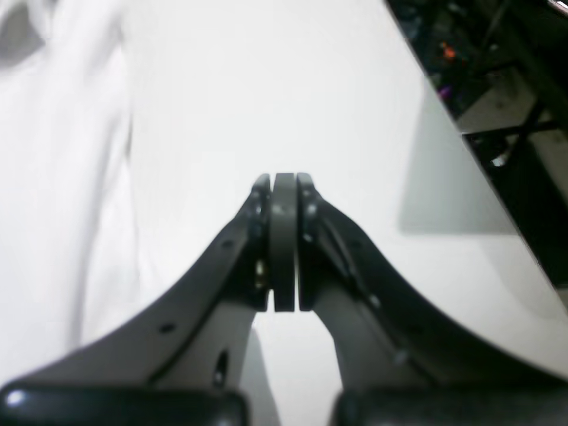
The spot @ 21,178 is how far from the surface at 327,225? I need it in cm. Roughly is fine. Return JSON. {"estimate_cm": 19}
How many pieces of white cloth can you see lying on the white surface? There is one piece of white cloth, on the left side.
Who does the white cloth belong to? I can't tell from the photo who owns the white cloth.
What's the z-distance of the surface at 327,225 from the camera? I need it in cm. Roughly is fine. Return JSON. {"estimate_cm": 9}
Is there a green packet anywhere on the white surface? No, there isn't one.
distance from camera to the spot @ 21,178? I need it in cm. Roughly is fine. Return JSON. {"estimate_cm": 19}
